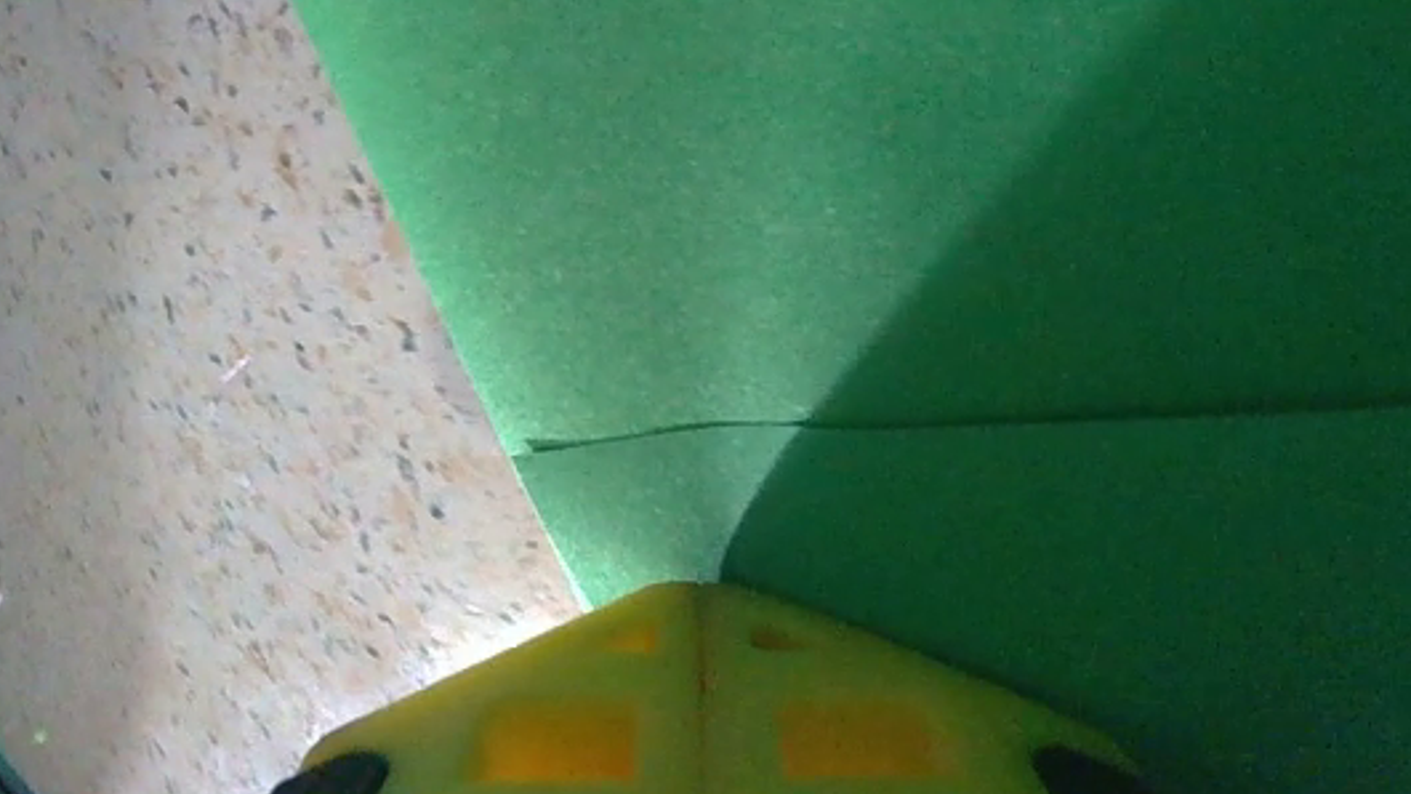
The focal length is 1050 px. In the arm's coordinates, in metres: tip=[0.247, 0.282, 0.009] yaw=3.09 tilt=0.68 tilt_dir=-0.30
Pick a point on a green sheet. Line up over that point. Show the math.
Green sheet: at (943, 17)
Spot straight below the gripper: (709, 638)
Gap right in the image ≈ 0.021 m
Gap up in the image ≈ 0.055 m
Image right, in the arm's axes = (cos(yaw), sin(yaw)) = (cos(3.09), sin(3.09)) = (-0.999, 0.052)
Image up, in the arm's axes = (-sin(yaw), cos(yaw)) = (-0.052, -0.999)
Move = gap right × image right + gap up × image up = 0.021 × (-0.999, 0.052) + 0.055 × (-0.052, -0.999) = (-0.024, -0.054) m
New position = tip + move = (0.247, 0.282) + (-0.024, -0.054) = (0.223, 0.228) m
Length of the move = √((-0.024)² + (-0.054)²) = 0.059 m
Lined up already (within 0.02 m)? 0.059 ≥ 0.02, so no
